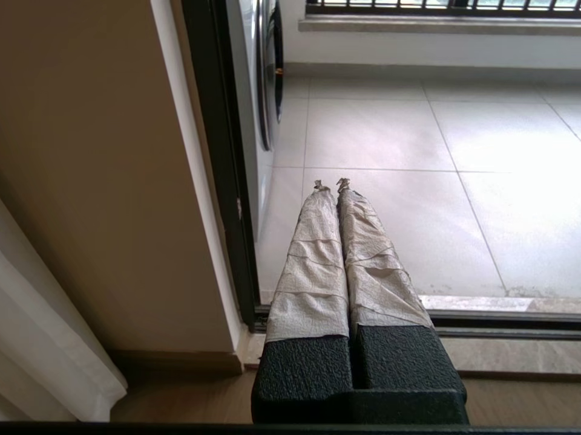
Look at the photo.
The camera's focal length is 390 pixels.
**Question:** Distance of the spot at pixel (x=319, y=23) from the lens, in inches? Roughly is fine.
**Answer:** Roughly 83 in

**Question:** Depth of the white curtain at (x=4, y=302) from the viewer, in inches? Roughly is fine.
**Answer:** Roughly 35 in

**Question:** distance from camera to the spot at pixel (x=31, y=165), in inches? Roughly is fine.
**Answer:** Roughly 29 in

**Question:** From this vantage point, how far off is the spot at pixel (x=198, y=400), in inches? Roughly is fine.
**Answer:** Roughly 45 in

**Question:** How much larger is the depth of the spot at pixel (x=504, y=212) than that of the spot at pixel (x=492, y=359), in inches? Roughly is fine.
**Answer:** Roughly 18 in

